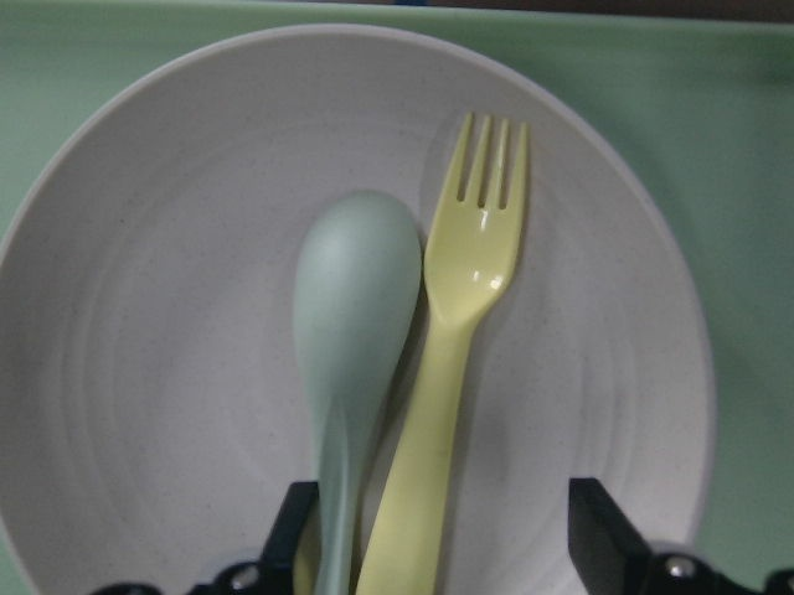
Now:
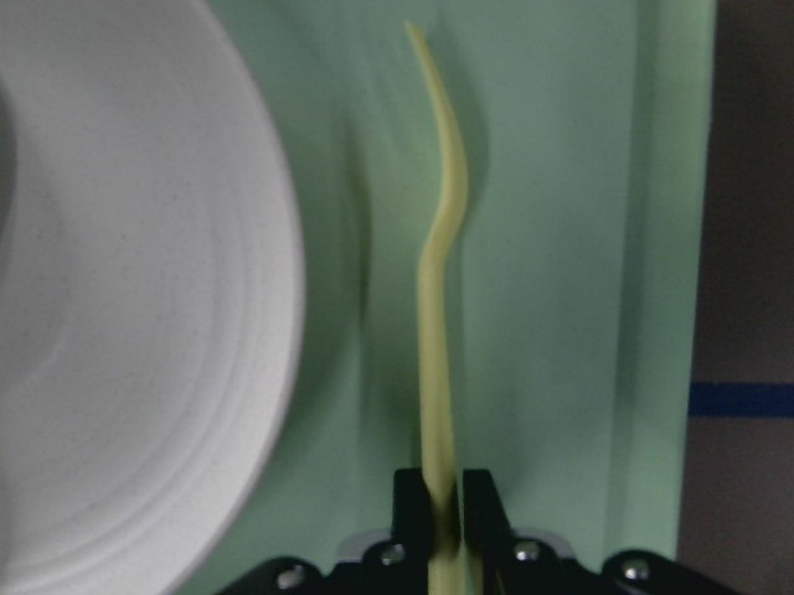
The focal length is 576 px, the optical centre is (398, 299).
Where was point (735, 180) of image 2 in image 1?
out of view
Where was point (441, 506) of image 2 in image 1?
moved
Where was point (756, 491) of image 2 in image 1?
out of view
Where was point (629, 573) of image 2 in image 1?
on the gripper
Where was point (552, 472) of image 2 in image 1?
out of view
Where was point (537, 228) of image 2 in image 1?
out of view
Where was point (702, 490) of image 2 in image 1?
out of view
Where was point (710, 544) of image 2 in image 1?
out of view
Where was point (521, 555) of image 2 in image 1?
on the gripper
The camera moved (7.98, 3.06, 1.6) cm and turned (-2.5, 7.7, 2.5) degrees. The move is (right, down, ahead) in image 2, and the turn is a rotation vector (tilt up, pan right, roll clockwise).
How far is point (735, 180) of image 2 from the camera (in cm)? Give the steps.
Match in image 1: out of view, so can't triangulate
Depth by eye ~ 16.6 cm
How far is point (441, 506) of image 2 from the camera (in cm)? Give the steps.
Match in image 1: it moved, so can't triangulate
Depth by eye ~ 14.2 cm
